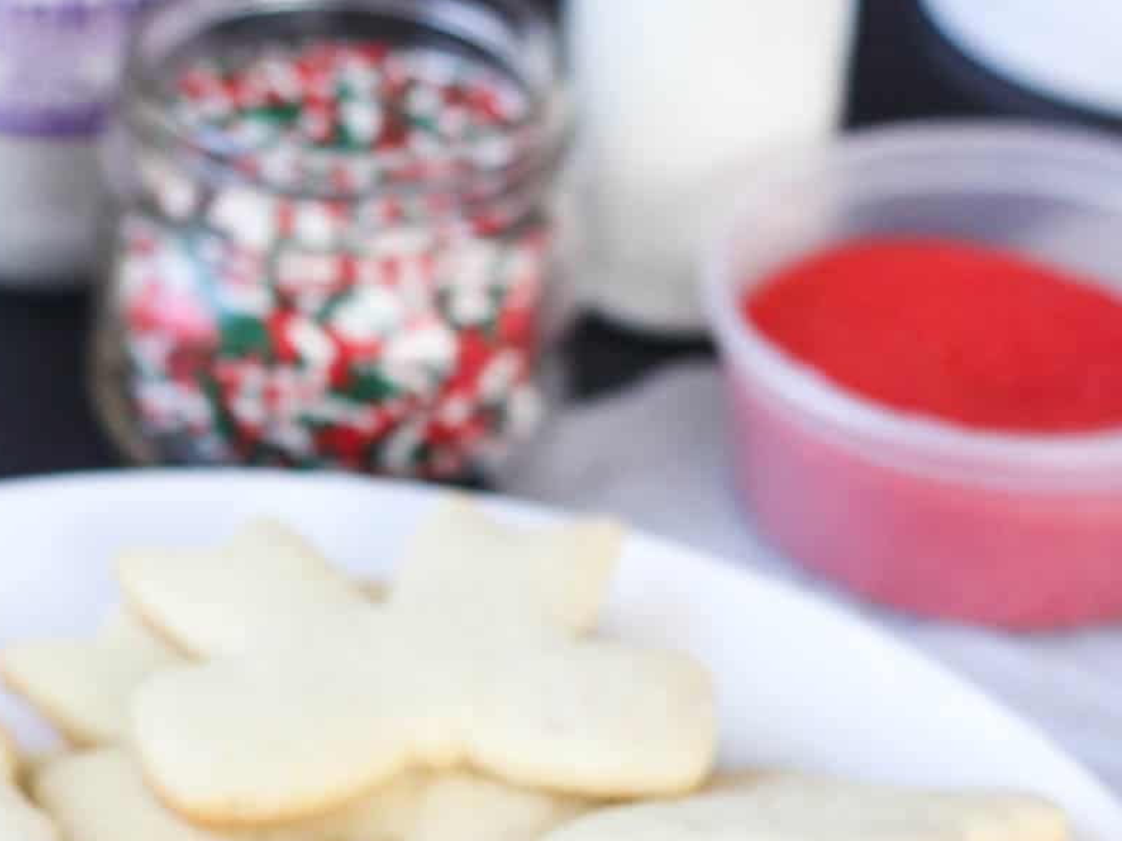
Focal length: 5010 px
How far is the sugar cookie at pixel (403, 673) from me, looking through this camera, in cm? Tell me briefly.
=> Looks like 66.2 cm.
